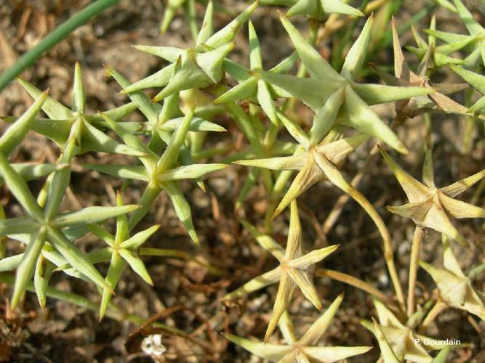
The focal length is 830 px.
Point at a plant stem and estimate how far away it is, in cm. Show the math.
Pixel: (414, 269)
Edges: (409, 316), (418, 226)
Size in the image = √((418 − 409)² + (316 − 226)²) = 90 px
True size ≈ 1.3 cm
Depth = focal length × true size ÷ size in the image = 830 × 1.3 ÷ 90 = 12.0 cm
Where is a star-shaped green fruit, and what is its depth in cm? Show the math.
Pixel: (340, 91)
Edges: (256, 72), (406, 149)
Size in the image = √((406 − 256)² + (149 − 72)²) = 169 px
True size ≈ 2.0 cm
Depth = focal length × true size ÷ size in the image = 830 × 2.0 ÷ 169 = 9.8 cm
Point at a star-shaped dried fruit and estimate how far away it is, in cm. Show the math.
Pixel: (285, 269)
Edges: (266, 340), (295, 201)
Size in the image = √((295 − 266)² + (340 − 201)²) = 142 px
True size ≈ 2.0 cm
Depth = focal length × true size ÷ size in the image = 830 × 2.0 ÷ 142 = 11.7 cm
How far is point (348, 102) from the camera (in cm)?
9.8
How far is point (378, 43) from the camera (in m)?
0.156
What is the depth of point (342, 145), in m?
0.103
